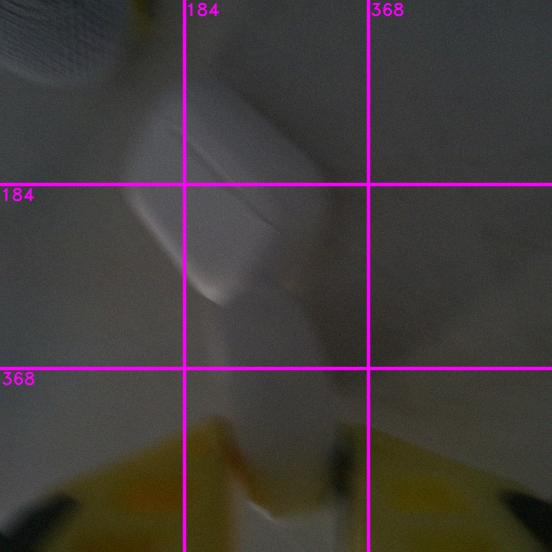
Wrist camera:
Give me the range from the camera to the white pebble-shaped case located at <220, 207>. Approx. 11 cm
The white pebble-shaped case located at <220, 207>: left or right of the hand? Left
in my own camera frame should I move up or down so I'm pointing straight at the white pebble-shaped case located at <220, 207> Up
